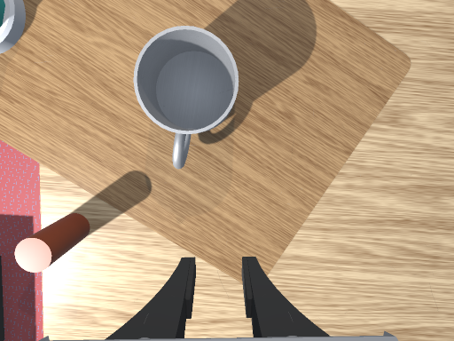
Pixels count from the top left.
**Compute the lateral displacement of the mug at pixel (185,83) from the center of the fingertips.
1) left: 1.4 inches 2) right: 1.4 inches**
1) left: 1.4 inches

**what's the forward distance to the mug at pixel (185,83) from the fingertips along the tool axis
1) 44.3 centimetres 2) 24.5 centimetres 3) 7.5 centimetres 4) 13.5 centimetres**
2) 24.5 centimetres

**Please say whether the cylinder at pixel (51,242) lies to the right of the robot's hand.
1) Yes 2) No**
2) No

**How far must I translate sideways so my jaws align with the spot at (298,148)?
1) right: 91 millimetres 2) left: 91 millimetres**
1) right: 91 millimetres

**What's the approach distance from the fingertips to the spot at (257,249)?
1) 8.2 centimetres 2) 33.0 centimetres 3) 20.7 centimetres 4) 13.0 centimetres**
3) 20.7 centimetres

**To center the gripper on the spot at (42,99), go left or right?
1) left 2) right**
1) left

